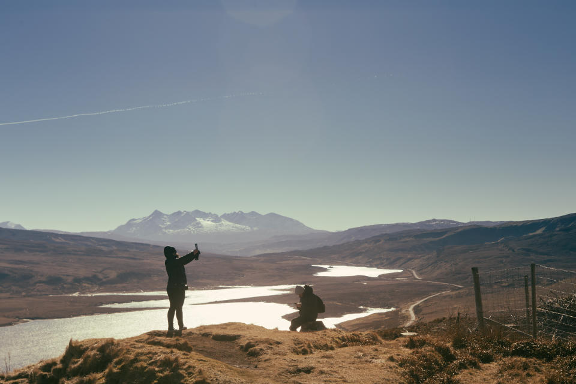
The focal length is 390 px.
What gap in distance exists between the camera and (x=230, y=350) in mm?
11578

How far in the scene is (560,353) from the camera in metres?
9.81

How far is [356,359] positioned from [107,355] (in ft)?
20.9

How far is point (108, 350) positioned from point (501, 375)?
9.36 metres

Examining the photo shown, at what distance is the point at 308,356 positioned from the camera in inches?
434

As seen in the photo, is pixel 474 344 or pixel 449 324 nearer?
pixel 474 344

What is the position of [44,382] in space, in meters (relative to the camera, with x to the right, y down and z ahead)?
(-5.54, 4.33, 8.82)

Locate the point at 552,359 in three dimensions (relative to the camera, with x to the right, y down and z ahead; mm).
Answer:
(6598, 4162, 9672)

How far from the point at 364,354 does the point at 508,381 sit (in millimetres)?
3589

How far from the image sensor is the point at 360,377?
916 cm

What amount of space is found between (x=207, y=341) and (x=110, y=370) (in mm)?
4515

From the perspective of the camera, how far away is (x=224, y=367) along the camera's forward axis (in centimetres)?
884

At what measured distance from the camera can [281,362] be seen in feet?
33.4

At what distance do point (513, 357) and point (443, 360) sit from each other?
1776 mm

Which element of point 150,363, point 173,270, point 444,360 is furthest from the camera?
point 173,270

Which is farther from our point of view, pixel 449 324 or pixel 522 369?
pixel 449 324

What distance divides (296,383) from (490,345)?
226 inches

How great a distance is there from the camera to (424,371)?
31.5 ft

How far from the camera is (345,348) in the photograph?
39.3ft

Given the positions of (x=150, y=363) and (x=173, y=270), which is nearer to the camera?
(x=150, y=363)

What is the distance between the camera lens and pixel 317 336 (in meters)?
13.1

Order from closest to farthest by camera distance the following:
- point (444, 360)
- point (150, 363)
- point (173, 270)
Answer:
point (150, 363) → point (444, 360) → point (173, 270)

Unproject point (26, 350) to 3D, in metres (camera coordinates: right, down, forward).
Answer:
(-51.26, 31.06, 76.00)
